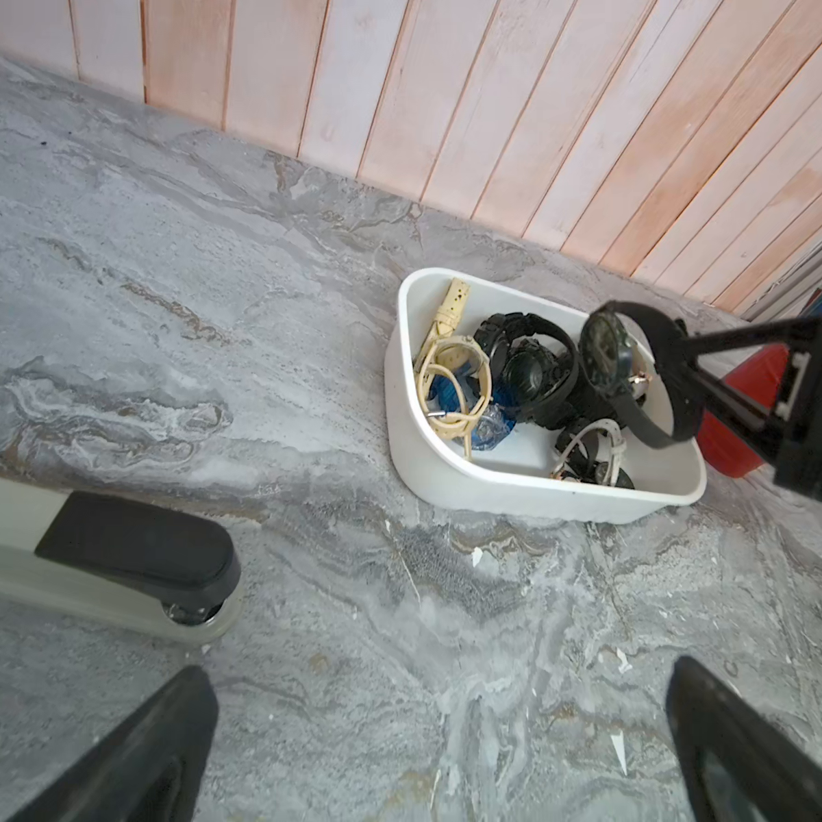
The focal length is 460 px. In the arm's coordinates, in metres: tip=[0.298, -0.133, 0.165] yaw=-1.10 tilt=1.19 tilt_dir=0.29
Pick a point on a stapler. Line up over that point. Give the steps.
Stapler: pixel (138, 566)
Spot straight below the gripper: (297, 755)
Offset right in the picture ≈ -0.077 m
Offset up in the picture ≈ 0.046 m
Picture right, in the arm's axes = (cos(yaw), sin(yaw)) = (cos(-1.10), sin(-1.10)) = (0.454, -0.891)
Picture up, in the arm's axes = (-sin(yaw), cos(yaw)) = (0.891, 0.454)
Move = offset right × picture right + offset up × picture up = -0.077 × (0.454, -0.891) + 0.046 × (0.891, 0.454) = (0.006, 0.089) m
New position = tip + move = (0.298, -0.133) + (0.006, 0.089) = (0.304, -0.044) m
Length of the move = √(0.006² + 0.089²) = 0.089 m
Lined up before the move (within 0.02 m)? 0.089 ≥ 0.02, so no
